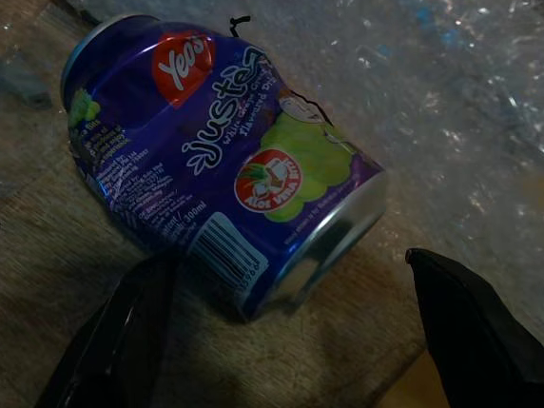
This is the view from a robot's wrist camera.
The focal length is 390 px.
Between the spot at pixel <36, 170> and the spot at pixel <349, 178>, the one that lies farther from the camera is the spot at pixel <36, 170>.
The camera is separated from the spot at pixel <329, 170> by 10.0 cm.
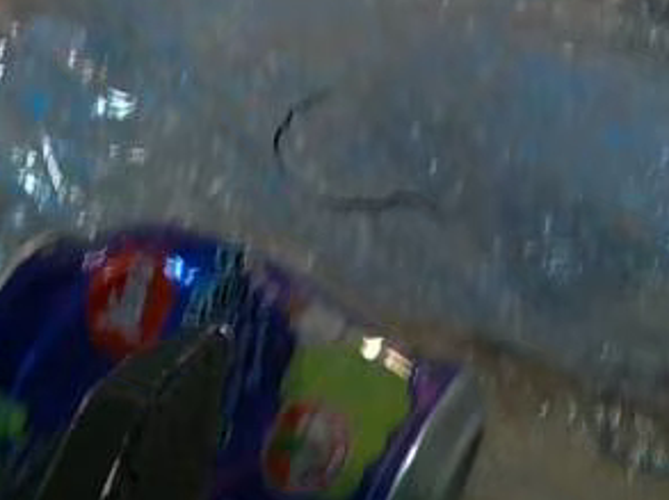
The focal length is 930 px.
Between the spot at pixel <106, 391> and the spot at pixel <325, 439>, the one that lies farther from the camera is the spot at pixel <325, 439>.
The camera is separated from the spot at pixel <270, 320> by 19.3 cm.
